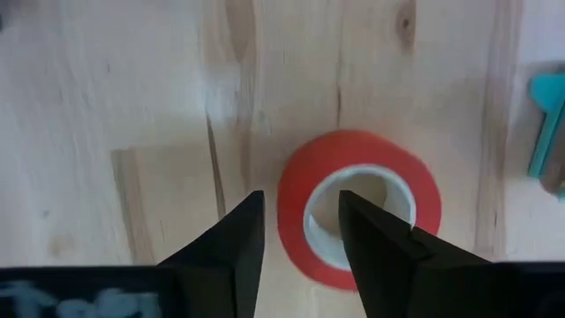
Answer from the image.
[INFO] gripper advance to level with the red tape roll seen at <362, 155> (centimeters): 1.4
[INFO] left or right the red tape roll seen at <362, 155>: right
